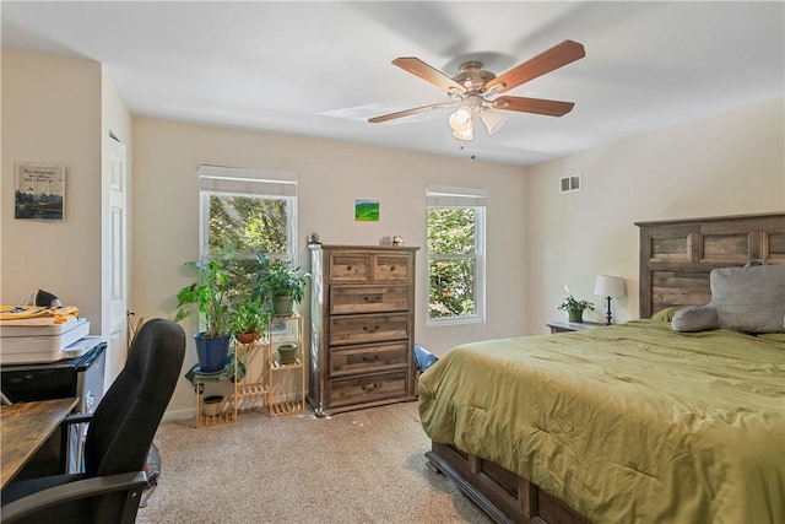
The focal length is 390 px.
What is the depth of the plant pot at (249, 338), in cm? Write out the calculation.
Edge pixels: (235, 338), (261, 336)
Real span: about 20.7 cm
Span in pixels = sqrt((261 - 235)^2 + (338 - 336)^2) = 26 px
Depth = focal length * real span / span in pixels = 390 * 20.7 / 26 = 310.5 cm
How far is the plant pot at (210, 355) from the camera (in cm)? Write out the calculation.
Edge pixels: (205, 332), (205, 372)
Real span: about 30.8 cm
Span in pixels = 372 - 332 = 40 px
Depth = focal length * real span / span in pixels = 390 * 30.8 / 40 = 300.3 cm
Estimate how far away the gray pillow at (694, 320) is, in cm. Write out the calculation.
Edge pixels: (670, 322), (718, 318)
Real span: about 30.7 cm
Span in pixels = sqrt((718 - 670)^2 + (322 - 318)^2) = 48 px
Depth = focal length * real span / span in pixels = 390 * 30.7 / 48 = 249.4 cm
